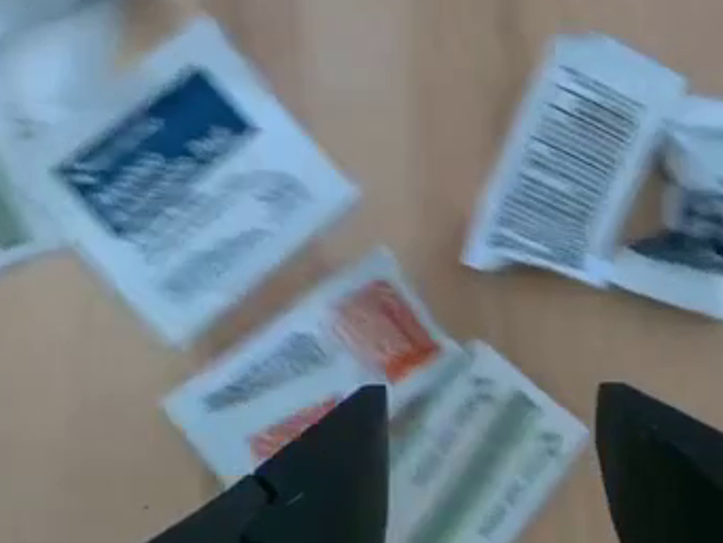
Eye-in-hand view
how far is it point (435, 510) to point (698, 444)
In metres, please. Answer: 0.075
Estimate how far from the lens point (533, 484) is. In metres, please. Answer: 0.145
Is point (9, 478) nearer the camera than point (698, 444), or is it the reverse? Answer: point (698, 444)
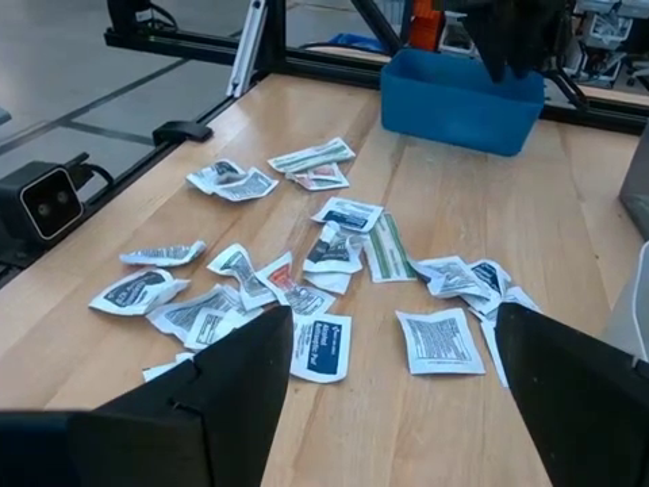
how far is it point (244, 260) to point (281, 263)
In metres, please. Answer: 0.028
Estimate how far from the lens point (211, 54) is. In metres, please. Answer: 0.687
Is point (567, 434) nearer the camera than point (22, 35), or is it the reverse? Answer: point (567, 434)
